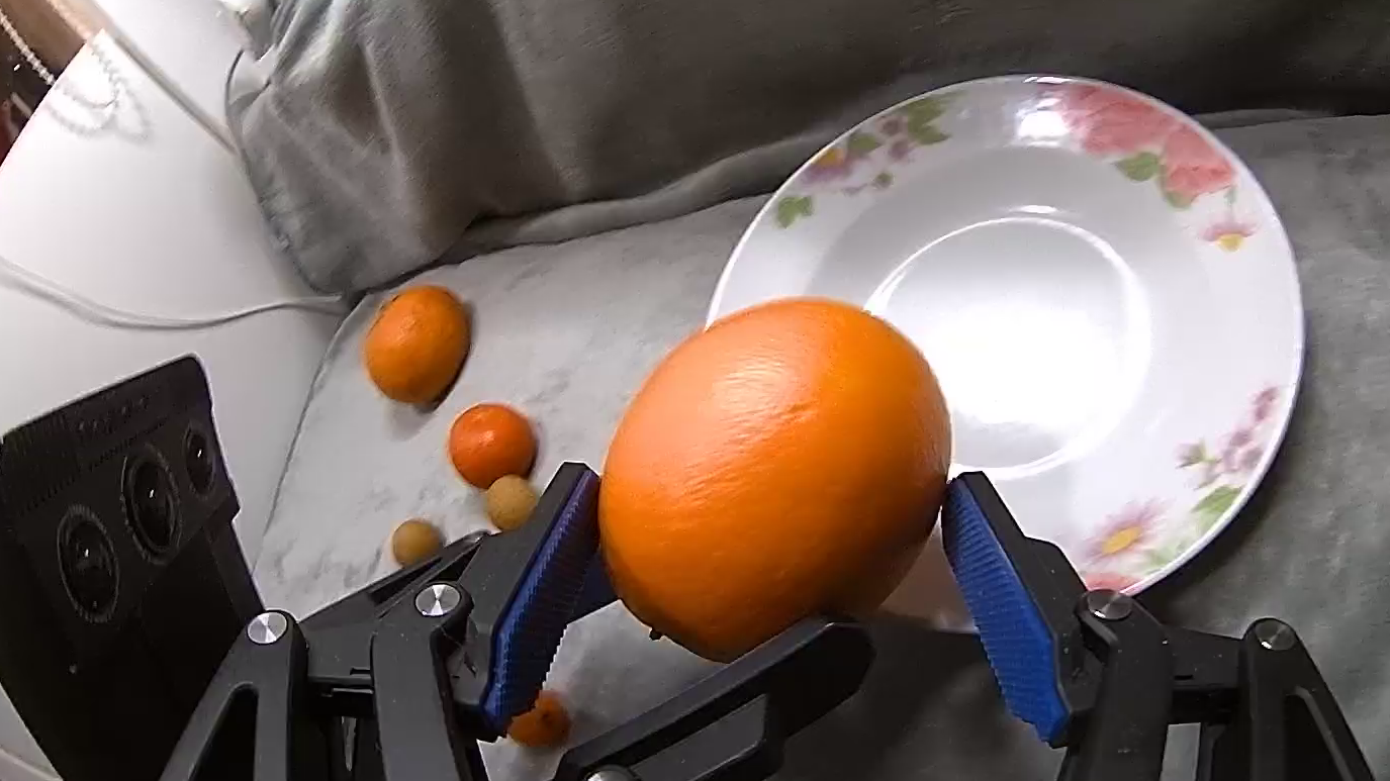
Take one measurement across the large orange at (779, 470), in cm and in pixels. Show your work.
Real size ~ 7.0 cm
Edge pixels: (599, 531), (949, 413)
Size in the image = sqrt((949 - 599)**2 + (531 - 413)**2) = 369 px
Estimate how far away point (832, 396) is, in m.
0.105
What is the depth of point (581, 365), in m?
0.276
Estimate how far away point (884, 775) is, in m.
0.130
